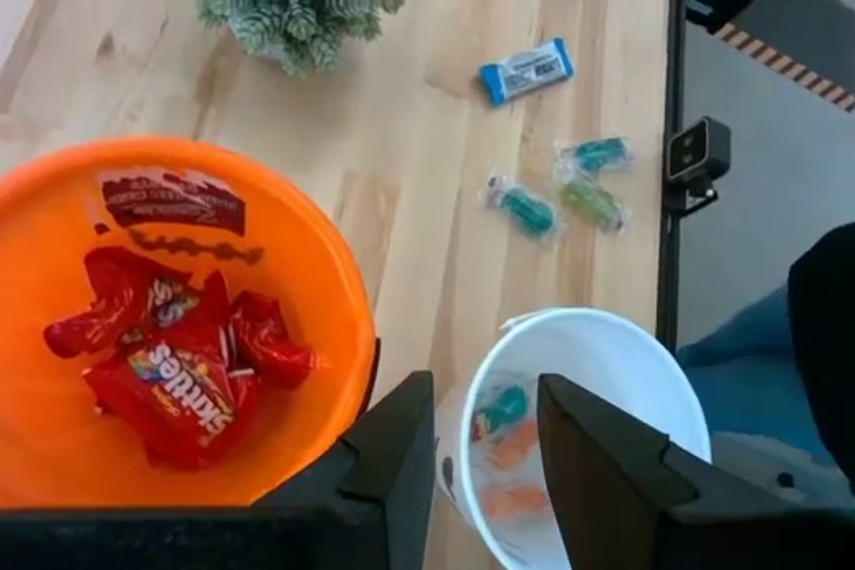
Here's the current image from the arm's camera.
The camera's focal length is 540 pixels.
When the orange bowl located at 5,233 is dragged toward the photo's centre, which side of it leads, left or right? Right.
Suppose the image were accidentally flipped top-to-bottom. On which side of centre would the red packet located at 179,389 then be, left or right? Left.
